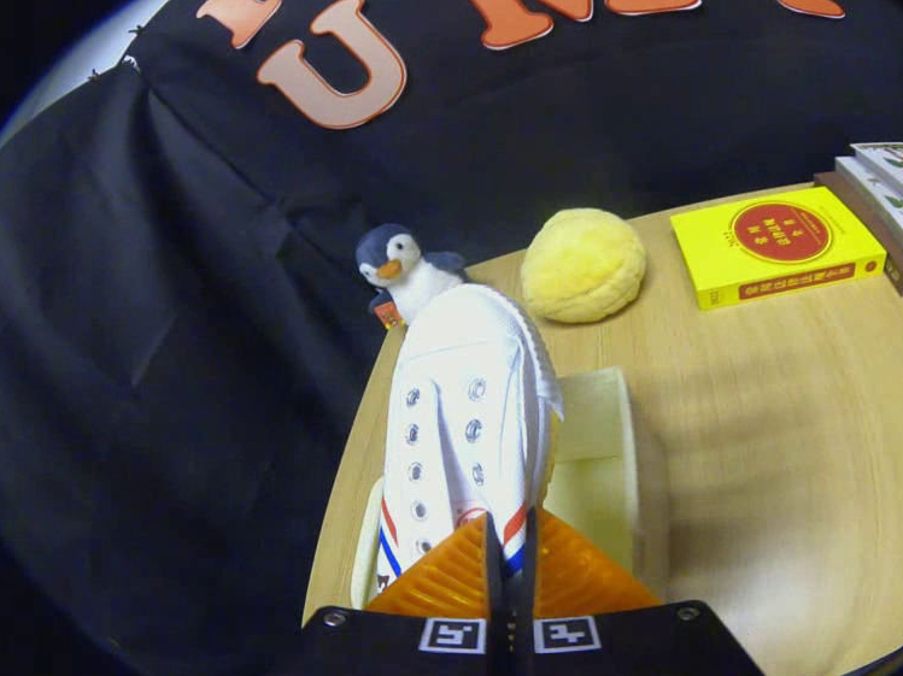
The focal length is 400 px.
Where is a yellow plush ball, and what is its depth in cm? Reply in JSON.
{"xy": [582, 263], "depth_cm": 45.0}
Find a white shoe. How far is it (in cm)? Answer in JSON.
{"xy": [465, 428], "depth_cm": 14.9}
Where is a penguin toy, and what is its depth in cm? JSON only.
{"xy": [404, 269], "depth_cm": 56.9}
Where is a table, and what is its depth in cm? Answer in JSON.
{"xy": [786, 419], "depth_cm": 31.8}
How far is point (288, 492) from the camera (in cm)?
80.3
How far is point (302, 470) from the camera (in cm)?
86.2
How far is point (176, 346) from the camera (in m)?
0.67
